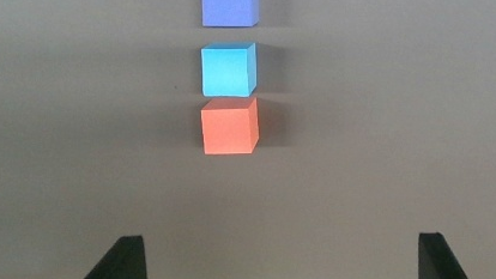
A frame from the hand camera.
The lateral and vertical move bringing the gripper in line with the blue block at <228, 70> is 9 cm left and 2 cm up.
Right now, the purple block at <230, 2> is 43 cm from the gripper tips.
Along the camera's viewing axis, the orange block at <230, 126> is 59 cm out.
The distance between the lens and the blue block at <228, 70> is 58 cm.
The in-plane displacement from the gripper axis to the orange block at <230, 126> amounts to 9 cm left and 6 cm down.
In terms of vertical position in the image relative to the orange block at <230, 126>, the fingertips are further down.
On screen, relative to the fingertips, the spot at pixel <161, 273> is lower.
